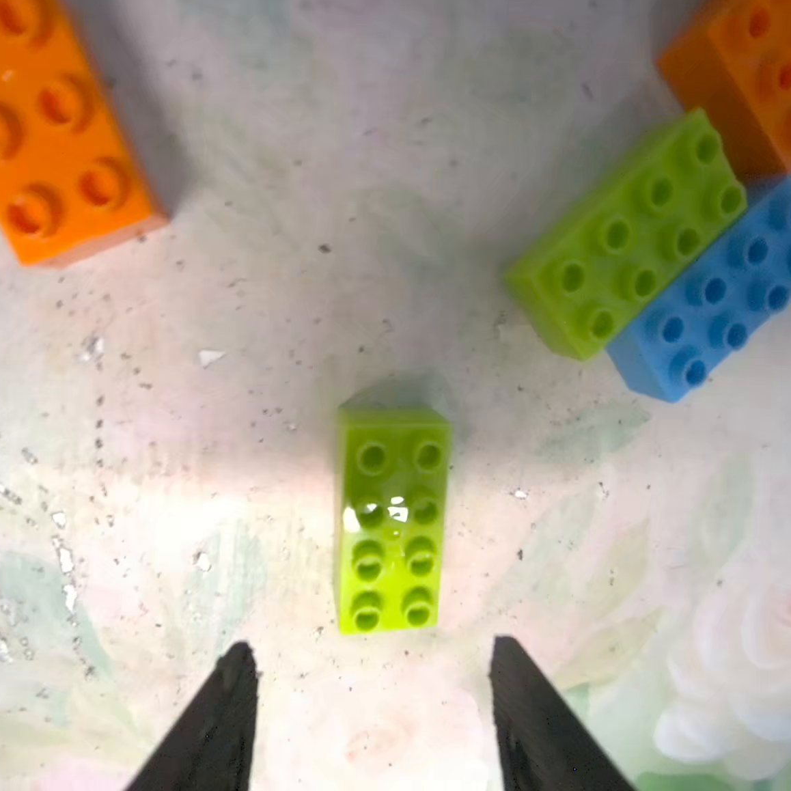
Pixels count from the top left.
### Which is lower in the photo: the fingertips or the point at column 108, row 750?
the point at column 108, row 750

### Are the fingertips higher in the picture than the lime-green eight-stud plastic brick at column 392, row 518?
no

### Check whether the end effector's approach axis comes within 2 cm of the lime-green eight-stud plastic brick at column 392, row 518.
yes

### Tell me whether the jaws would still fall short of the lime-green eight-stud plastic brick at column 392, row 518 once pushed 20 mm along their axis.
yes

